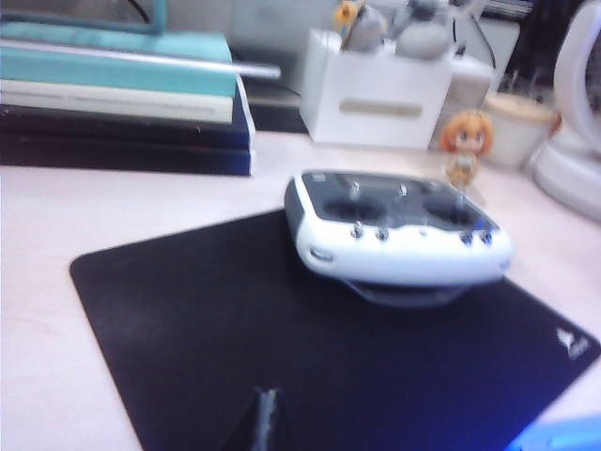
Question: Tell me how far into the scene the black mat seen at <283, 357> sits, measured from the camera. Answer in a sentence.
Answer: Along the camera's viewing axis, the black mat seen at <283, 357> is 27.0 centimetres out.

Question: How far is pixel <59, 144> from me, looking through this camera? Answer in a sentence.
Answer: Along the camera's viewing axis, pixel <59, 144> is 41.7 centimetres out.

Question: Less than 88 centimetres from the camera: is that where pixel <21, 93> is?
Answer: yes

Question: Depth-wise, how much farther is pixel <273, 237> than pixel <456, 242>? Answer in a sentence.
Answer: The distance from the camera to pixel <273, 237> exceeds that to pixel <456, 242> by 7.1 centimetres.

